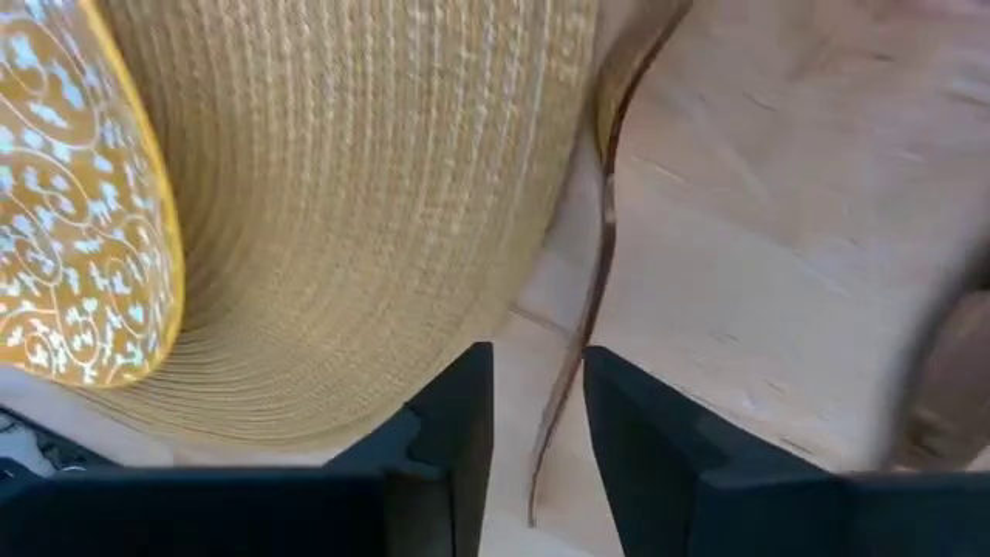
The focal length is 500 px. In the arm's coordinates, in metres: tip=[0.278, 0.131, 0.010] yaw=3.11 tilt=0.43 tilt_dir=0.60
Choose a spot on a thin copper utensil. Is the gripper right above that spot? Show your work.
Thin copper utensil: pixel (596, 279)
Going straight down, the gripper lands at: (564, 312)
Error right in the picture ~ 0.007 m
Error up in the picture ~ 0.011 m
Picture right, in the arm's axes = (cos(yaw), sin(yaw)) = (cos(3.11), sin(3.11)) = (-1.000, 0.032)
Picture up, in the arm's axes = (-sin(yaw), cos(yaw)) = (-0.032, -1.000)
Move = error right * picture right + error up * picture up = 0.007 * (-1.000, 0.032) + 0.011 * (-0.032, -1.000) = (-0.007, -0.011) m
Goal = tip + move = (0.278, 0.131) + (-0.007, -0.011) = (0.271, 0.120) m
Distance to move = sqrt((-0.007)**2 + (-0.011)**2) = 0.013 m
Lined up (within 0.02 m)? 0.013 < 0.02, so yes
